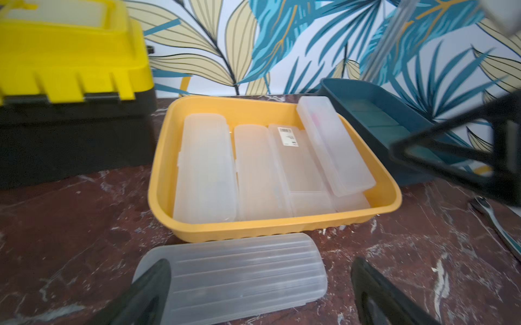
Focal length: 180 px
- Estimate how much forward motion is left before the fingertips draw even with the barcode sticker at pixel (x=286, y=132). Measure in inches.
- 12.2 in more.
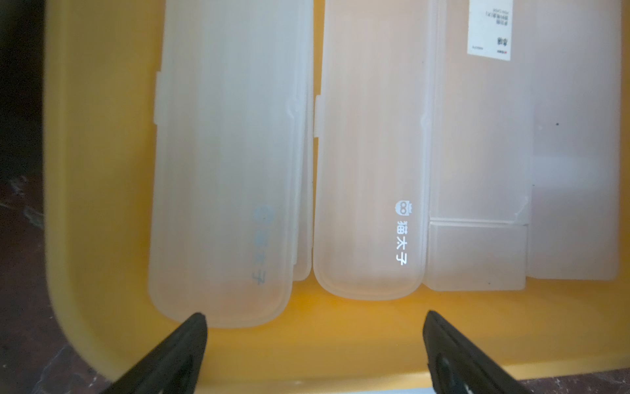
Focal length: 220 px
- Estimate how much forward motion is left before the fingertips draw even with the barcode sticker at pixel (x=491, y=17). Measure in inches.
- 4.7 in more.
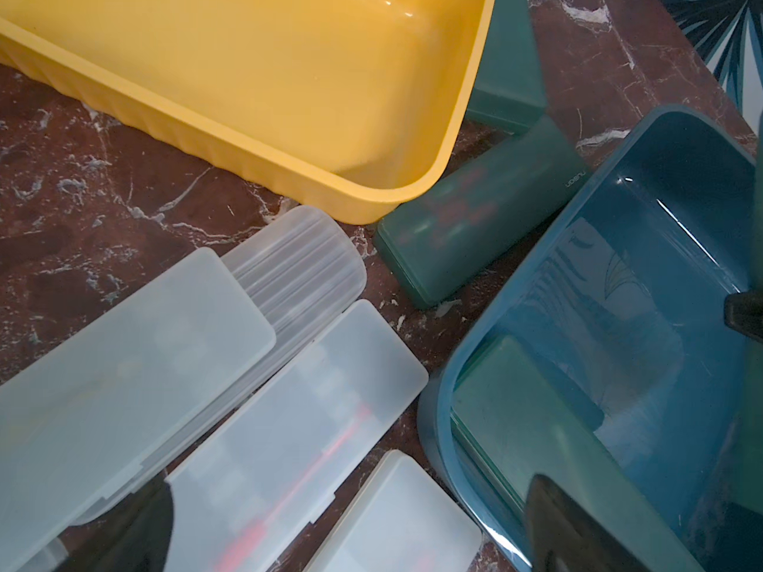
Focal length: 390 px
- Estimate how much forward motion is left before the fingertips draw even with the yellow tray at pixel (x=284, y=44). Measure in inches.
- 12.3 in more.
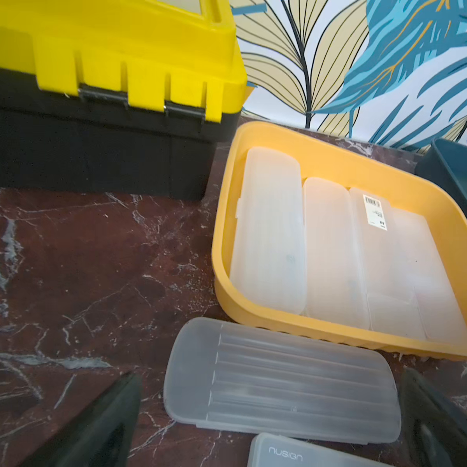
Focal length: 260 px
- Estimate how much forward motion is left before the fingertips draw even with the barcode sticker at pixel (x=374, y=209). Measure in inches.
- 11.7 in more.
